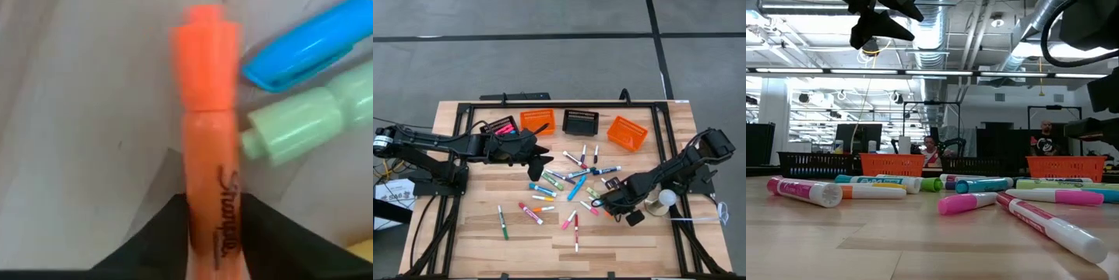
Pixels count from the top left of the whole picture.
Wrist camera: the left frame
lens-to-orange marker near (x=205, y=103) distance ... 0.082 m
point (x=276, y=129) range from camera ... 0.080 m
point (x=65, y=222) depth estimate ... 0.101 m
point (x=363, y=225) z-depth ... 0.096 m
